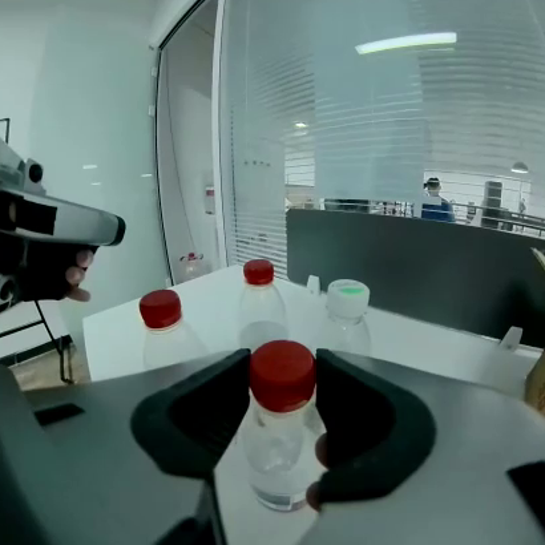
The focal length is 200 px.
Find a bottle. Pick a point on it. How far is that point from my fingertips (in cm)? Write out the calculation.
Where the fingertips would meet: at (268, 345), depth ≈ 10.7 cm
Bottle: at (262, 322), depth ≈ 20.6 cm
Forward = object depth − fingertip depth = 20.6 − 10.7 = 9.9 cm
Right of the fingertips ≈ -1.3 cm
Down from the fingertips ≈ 2.3 cm
Total distance = √(forward² + right² + down²) = √(9.9² + (-1.3)² + 2.3²) = 10.2 cm
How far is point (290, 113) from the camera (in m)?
0.587
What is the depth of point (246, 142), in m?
0.729
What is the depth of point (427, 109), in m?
0.359
